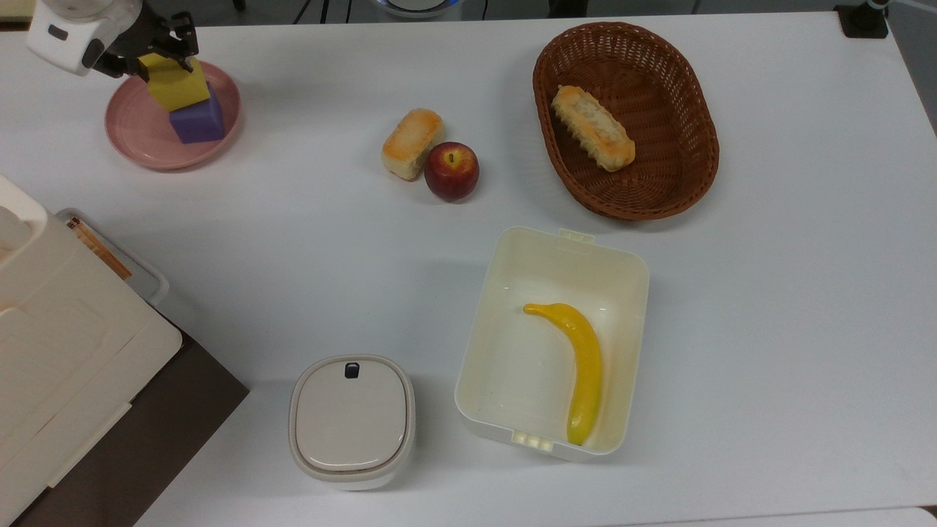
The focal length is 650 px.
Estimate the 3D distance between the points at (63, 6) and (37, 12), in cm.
5.3
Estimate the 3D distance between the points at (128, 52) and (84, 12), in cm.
10.0
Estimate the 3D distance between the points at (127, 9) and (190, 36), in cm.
11.9
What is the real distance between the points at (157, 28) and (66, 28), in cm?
11.4
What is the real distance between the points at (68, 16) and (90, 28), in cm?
2.1
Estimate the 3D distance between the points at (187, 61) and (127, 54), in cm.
11.6
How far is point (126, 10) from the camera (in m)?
0.685
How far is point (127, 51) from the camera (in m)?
0.751
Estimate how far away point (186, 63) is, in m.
0.871
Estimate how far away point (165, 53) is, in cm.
81.4
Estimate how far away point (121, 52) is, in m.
0.748
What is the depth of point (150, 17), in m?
0.744
